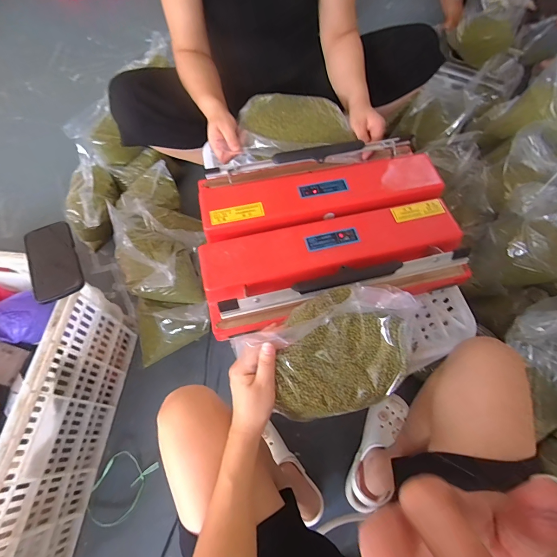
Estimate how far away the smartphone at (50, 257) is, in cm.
58.6
